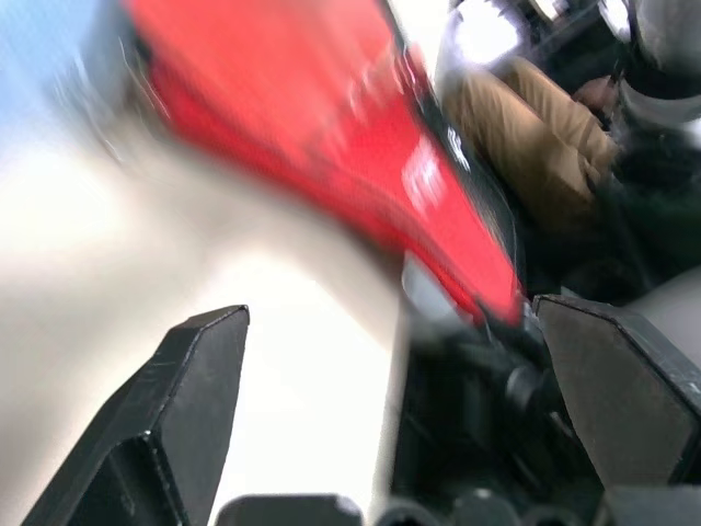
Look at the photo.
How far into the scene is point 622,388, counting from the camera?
7.4 centimeters.
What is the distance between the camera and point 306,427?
16.2 centimeters.
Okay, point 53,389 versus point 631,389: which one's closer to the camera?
Point 631,389.
